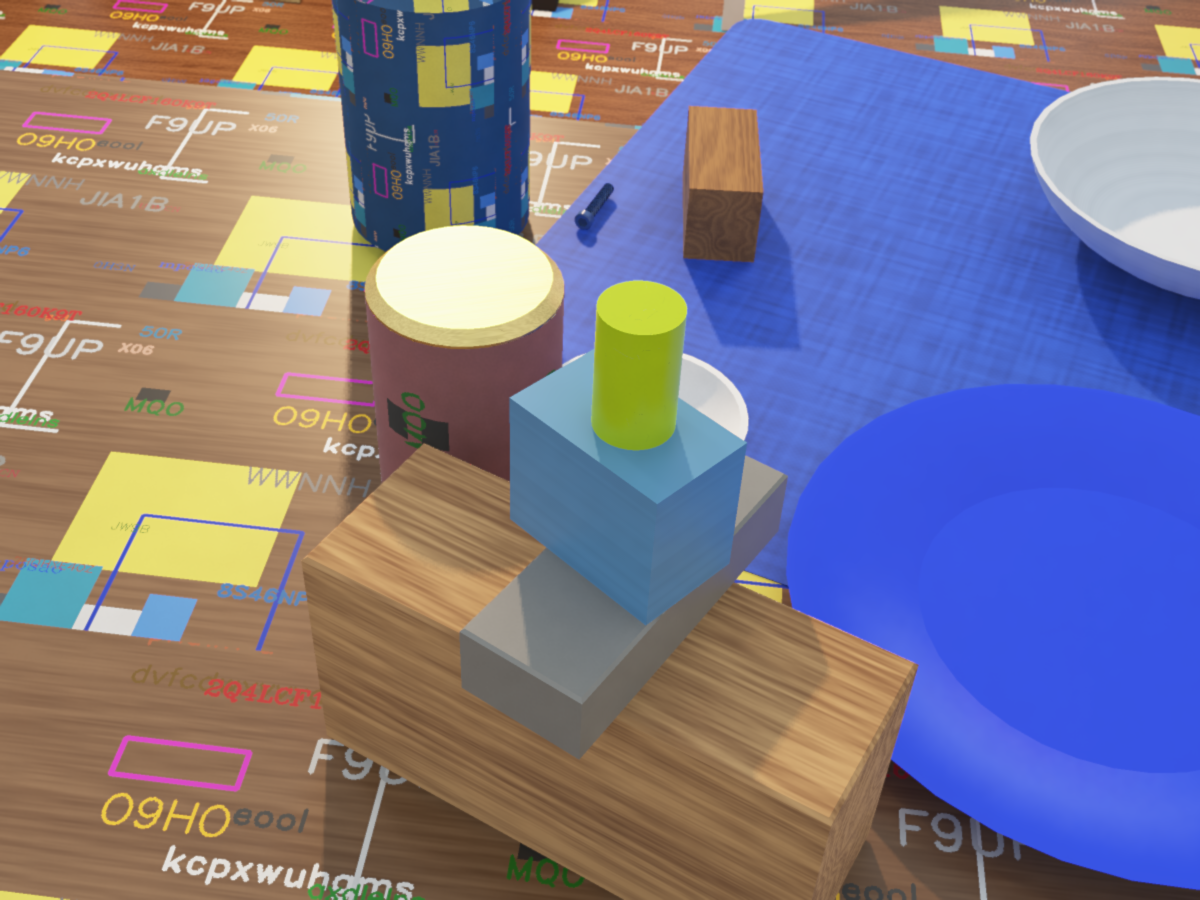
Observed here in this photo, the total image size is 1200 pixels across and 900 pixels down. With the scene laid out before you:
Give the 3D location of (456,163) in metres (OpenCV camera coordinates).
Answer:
(-0.065, -0.129, 0.644)

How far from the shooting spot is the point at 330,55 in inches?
93.48

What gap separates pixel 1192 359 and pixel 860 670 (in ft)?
1.113

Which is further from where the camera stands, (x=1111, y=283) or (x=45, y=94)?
(x=45, y=94)

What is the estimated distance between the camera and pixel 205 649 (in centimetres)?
50.7

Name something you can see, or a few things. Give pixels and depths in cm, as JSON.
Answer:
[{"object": "block", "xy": [721, 184], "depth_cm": 67.4}, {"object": "bolt", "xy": [593, 208], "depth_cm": 71.4}]

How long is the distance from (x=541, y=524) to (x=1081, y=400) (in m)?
0.310

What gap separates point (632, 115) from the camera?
2.267 m

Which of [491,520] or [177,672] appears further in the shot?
[177,672]

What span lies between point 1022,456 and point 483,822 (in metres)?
0.273

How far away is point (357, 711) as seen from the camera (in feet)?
1.504

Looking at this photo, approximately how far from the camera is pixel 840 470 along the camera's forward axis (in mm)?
566

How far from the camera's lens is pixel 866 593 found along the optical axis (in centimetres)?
52.4

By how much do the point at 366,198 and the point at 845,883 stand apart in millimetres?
385

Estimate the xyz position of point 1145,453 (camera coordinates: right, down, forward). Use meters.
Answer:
(0.224, 0.001, 0.587)

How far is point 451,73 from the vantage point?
24.16 inches

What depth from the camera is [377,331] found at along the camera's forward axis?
46.4cm
